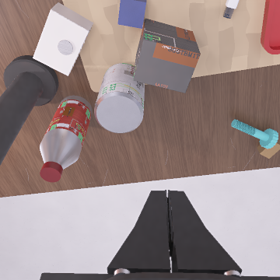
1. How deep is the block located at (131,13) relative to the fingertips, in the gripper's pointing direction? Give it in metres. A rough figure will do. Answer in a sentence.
Moving straight along its axis, the tool tip reaches the level of the block located at (131,13) after 0.34 metres.
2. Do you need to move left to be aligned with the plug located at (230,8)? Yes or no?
No.
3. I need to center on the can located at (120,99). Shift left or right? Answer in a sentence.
In the photo, the can located at (120,99) is found to the left of the gripper.
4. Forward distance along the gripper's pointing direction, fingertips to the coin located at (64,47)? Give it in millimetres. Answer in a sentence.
The forward offset of the coin located at (64,47) from the gripper's fingertips along the gripper's axis is 337 millimetres.
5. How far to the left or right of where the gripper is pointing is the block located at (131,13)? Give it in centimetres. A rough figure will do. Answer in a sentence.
Compared with the fingertips, the block located at (131,13) sits off to the side by 3 centimetres to the left.
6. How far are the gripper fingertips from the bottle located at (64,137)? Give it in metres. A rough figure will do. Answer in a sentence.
The distance separating the bottle located at (64,137) from the fingertips is 0.33 metres.
